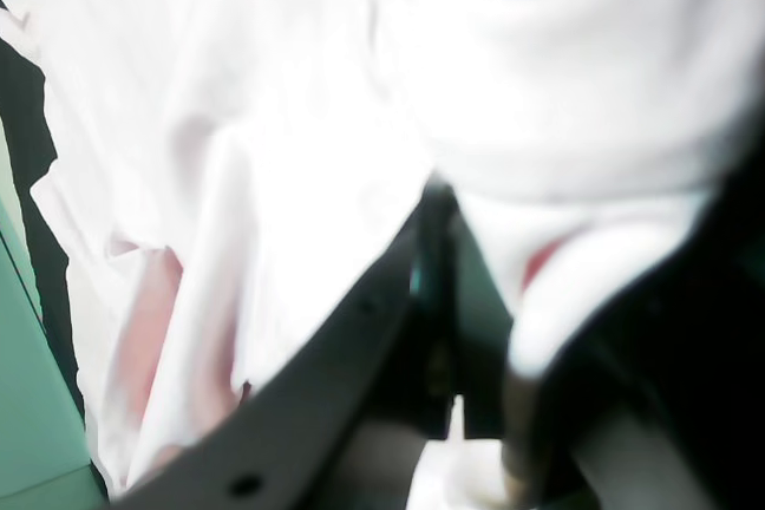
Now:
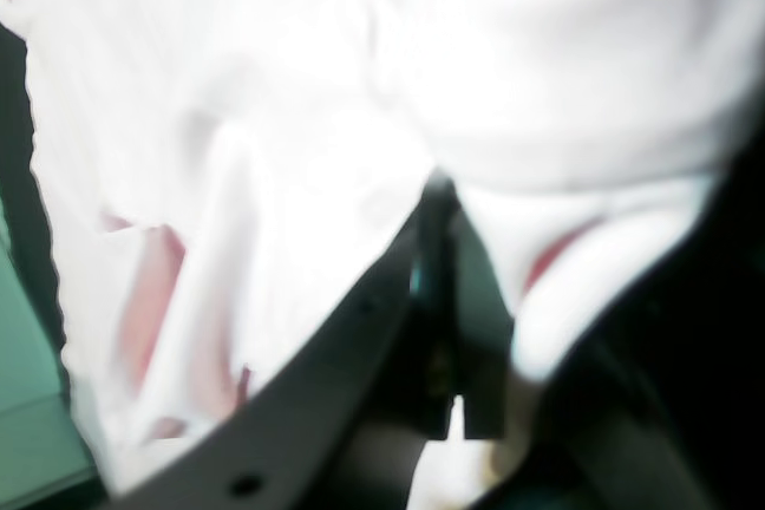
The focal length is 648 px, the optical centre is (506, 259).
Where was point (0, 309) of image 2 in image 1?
[29, 381]
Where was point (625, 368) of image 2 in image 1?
on the gripper
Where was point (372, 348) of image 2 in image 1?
on the gripper
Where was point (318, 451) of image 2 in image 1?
on the gripper
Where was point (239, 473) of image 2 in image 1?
on the gripper
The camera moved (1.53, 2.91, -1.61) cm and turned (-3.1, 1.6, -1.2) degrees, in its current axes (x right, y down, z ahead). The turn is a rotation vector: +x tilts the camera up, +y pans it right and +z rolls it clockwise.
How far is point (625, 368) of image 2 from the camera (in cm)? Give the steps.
Match in image 1: it moves with the camera, so can't triangulate
Depth by eye ≈ 7.6 cm
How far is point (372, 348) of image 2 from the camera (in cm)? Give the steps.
Match in image 1: it moves with the camera, so can't triangulate
Depth by eye ≈ 7.5 cm
